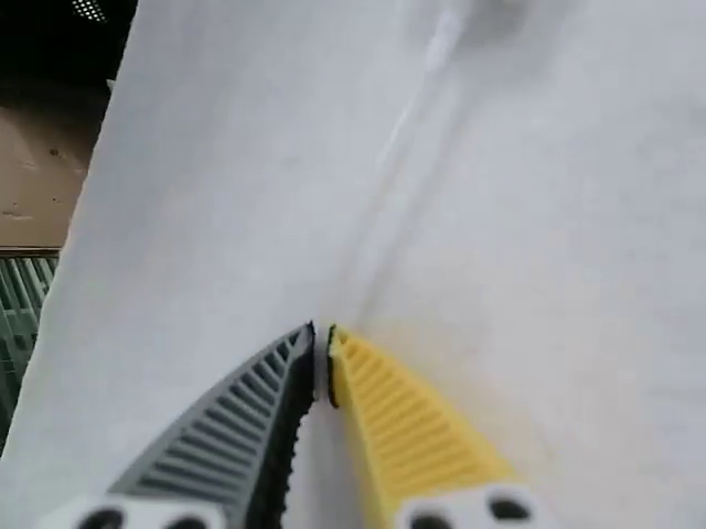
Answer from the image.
The real-world distance between the surface at (x=8, y=187) and the surface at (x=74, y=142) is approximately 219 mm.
Between the surface at (x=74, y=142) and the surface at (x=8, y=187), the more distant from the lens is the surface at (x=74, y=142).
